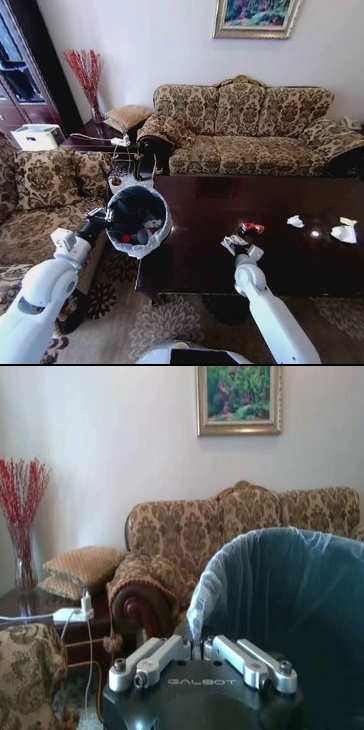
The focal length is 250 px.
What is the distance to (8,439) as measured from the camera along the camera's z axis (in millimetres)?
1885

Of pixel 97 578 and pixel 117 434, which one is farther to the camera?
pixel 117 434

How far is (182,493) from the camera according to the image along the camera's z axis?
2176 mm

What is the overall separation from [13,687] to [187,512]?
55.81 inches

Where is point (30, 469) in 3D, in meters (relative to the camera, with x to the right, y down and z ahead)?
(-1.164, -0.450, 1.874)

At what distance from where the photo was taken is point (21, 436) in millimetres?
1898

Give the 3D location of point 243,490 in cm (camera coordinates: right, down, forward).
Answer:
(51.2, -36.3, 208.0)

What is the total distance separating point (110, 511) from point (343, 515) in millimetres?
1994

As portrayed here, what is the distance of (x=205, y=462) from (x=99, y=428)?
913mm

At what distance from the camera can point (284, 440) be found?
231.3 cm

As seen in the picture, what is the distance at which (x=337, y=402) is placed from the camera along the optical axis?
7.794 ft

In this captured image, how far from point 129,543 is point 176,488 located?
1.881ft

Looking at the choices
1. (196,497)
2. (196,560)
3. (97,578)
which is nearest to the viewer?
(97,578)

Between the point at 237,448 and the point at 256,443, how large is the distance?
196mm

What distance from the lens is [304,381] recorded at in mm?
2297

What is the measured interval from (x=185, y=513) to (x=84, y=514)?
2.761 feet

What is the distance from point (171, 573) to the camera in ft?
4.87

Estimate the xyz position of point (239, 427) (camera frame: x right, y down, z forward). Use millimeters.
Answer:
(518, -810, 2215)

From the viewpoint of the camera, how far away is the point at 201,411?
7.003ft

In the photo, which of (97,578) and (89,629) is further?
(97,578)

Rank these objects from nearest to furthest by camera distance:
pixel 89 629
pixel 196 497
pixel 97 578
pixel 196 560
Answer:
pixel 89 629, pixel 97 578, pixel 196 560, pixel 196 497

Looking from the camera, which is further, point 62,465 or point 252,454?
point 252,454

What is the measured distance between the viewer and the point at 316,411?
234.5 cm
